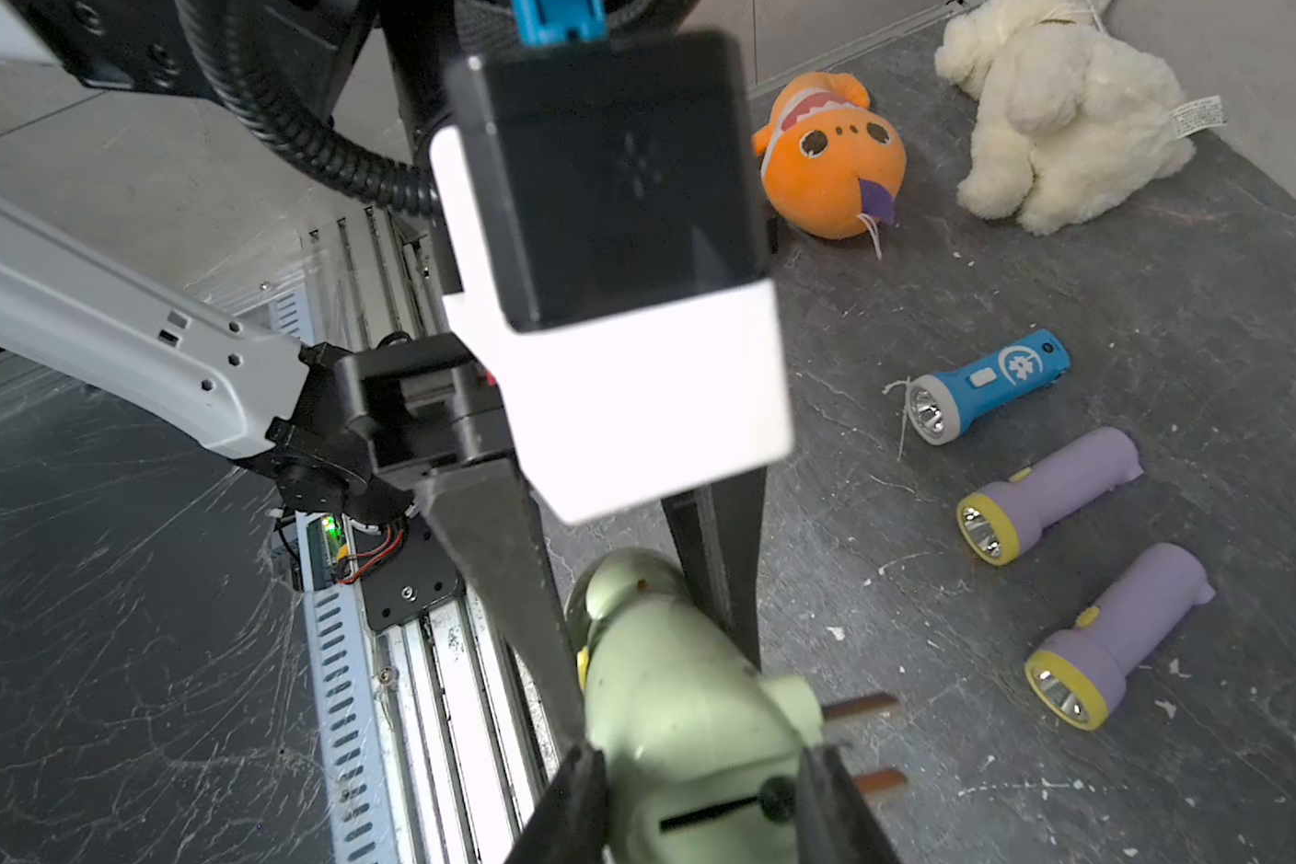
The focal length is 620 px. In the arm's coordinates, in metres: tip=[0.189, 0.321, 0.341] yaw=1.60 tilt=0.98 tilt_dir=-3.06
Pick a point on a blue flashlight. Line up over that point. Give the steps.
Blue flashlight: pixel (954, 396)
Where the gripper would land: (757, 786)
Error right in the picture ≈ 0.145 m
Error up in the picture ≈ 0.223 m
Picture right, in the arm's axes = (cos(yaw), sin(yaw)) = (cos(1.60), sin(1.60)) = (-0.029, 1.000)
Picture up, in the arm's axes = (-sin(yaw), cos(yaw)) = (-1.000, -0.029)
Move = error right × picture right + error up × picture up = 0.145 × (-0.029, 1.000) + 0.223 × (-1.000, -0.029) = (-0.227, 0.139) m
Goal = tip + move = (0.189, 0.321) + (-0.227, 0.139) = (-0.038, 0.460) m
Length of the move = √((-0.227)² + 0.139²) = 0.266 m
Lined up before moving (within 0.02 m)? 0.266 ≥ 0.02, so no
